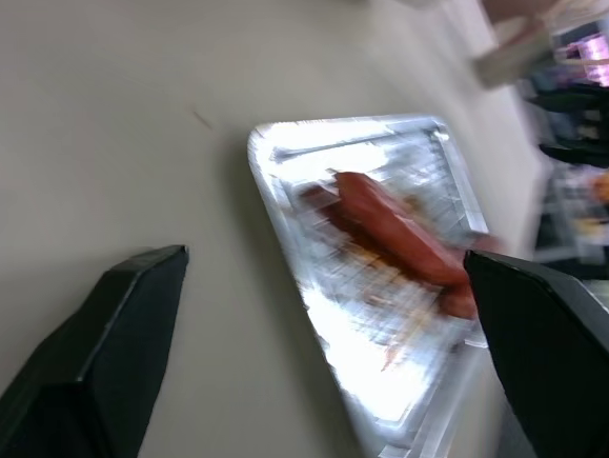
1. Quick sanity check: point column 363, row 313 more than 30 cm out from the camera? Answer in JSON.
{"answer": false}
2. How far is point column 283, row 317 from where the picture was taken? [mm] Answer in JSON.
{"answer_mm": 124}
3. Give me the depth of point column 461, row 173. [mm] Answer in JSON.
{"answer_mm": 298}
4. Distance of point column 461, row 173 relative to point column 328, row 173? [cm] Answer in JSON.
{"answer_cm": 16.8}
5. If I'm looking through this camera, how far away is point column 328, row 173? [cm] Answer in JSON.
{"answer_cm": 16.5}
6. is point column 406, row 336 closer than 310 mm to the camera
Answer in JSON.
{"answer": true}
